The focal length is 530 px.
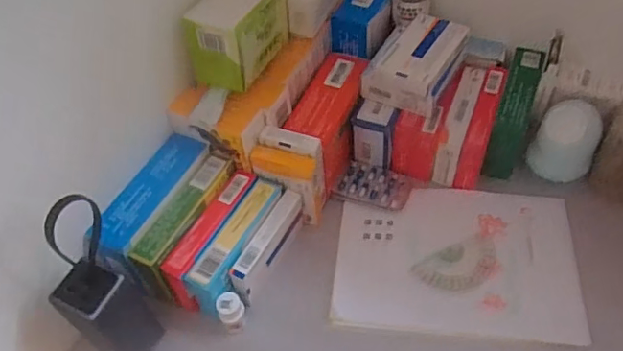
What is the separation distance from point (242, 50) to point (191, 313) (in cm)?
27.8

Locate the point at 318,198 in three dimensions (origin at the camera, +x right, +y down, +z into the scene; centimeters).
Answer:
(0.8, 2.5, 59.8)

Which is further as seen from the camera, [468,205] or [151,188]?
[468,205]

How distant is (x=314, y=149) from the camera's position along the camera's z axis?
22.10 inches

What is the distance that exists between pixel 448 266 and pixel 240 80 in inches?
11.82

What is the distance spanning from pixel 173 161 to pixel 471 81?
0.365m

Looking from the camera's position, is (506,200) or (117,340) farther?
(506,200)

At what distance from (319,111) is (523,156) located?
0.801 feet

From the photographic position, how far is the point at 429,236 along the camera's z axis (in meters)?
0.606

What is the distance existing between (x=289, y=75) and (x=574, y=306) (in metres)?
0.384

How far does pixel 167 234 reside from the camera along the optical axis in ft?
1.743

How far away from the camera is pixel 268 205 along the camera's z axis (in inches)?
22.27

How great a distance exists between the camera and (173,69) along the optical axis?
559 millimetres

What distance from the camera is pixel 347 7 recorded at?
2.087 ft

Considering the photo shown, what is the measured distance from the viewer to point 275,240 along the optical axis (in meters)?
0.570

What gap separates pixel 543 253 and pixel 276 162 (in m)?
0.305

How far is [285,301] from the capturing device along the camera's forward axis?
0.575 m

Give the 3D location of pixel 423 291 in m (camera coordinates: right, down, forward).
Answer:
(0.120, 0.124, 0.571)

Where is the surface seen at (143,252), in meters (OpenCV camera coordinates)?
(-0.163, 0.075, 0.517)

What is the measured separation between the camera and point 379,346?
540mm

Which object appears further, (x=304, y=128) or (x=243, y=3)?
(x=304, y=128)
